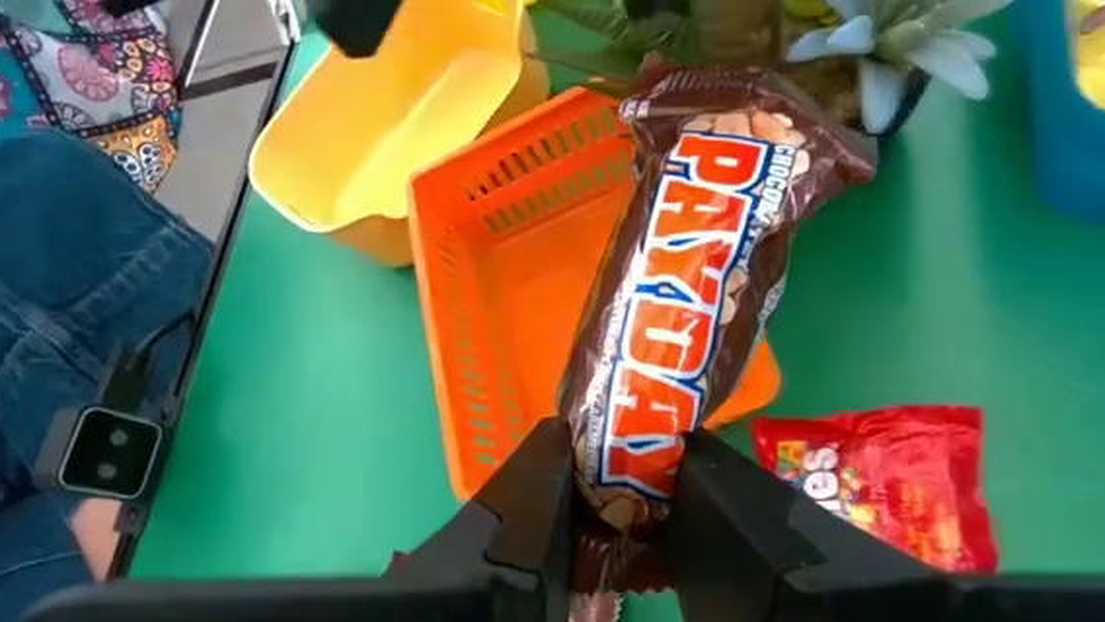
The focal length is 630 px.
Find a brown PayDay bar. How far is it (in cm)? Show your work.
Location: (747, 158)
Opposite edges: (571, 425), (784, 80)
Size in the image = √((784 - 571)² + (425 - 80)²) = 405 px
True size ≈ 6.4 cm
Depth = focal length × true size / size in the image = 630 × 6.4 / 405 = 10.0 cm
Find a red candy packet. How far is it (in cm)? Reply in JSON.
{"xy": [885, 465], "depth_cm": 21.1}
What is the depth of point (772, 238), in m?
0.095
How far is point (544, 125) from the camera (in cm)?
26.4
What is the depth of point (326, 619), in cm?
3.4
